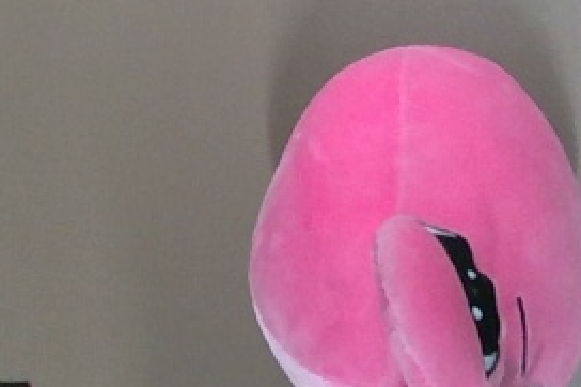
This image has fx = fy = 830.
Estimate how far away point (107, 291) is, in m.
0.486
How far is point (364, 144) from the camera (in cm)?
32.6
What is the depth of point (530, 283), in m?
0.307
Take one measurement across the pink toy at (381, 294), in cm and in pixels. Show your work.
Real size ≈ 14.2 cm
Edge pixels: (253, 242), (573, 374)
Size in pixels = √((573 − 253)² + (374 − 242)²) = 346 px
